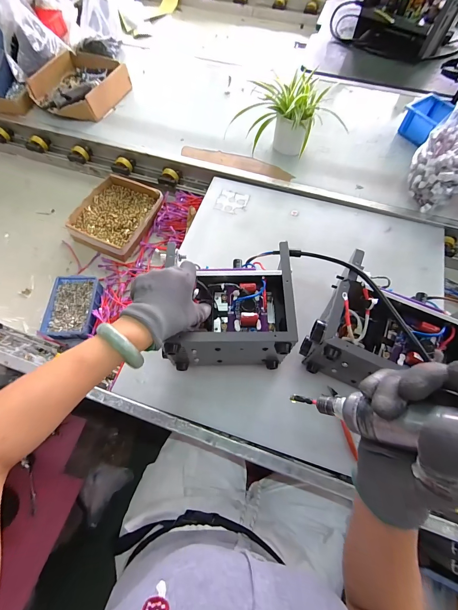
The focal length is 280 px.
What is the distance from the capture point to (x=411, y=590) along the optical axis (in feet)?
0.922

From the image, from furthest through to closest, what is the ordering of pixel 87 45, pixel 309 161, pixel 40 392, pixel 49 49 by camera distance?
pixel 87 45 → pixel 49 49 → pixel 309 161 → pixel 40 392

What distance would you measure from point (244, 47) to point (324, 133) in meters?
0.705

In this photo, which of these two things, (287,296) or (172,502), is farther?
(172,502)

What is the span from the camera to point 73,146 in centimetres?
83.8

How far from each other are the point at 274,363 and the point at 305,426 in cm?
12.0

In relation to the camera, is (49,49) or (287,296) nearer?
(287,296)

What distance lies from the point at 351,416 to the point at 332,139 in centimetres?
80.1

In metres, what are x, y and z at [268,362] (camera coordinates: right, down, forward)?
(0.072, 0.106, 0.519)

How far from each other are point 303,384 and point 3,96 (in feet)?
3.926

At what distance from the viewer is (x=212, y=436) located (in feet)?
1.594

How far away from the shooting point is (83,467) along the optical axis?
1069 millimetres

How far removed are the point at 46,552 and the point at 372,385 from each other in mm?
977

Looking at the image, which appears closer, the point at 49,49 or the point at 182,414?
the point at 182,414

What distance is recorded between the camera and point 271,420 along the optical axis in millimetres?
519

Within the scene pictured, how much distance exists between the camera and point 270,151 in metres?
0.791

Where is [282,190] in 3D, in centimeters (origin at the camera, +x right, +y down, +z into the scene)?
(13.8, -29.6, 72.9)

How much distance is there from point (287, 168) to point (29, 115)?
80.8 cm

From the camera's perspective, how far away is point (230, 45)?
45.58 inches

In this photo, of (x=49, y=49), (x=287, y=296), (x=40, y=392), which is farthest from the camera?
(x=49, y=49)

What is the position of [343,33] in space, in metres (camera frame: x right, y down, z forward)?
(0.441, -1.042, 1.082)

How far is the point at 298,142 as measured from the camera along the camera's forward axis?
0.725m

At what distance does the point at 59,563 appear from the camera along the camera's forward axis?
0.933m
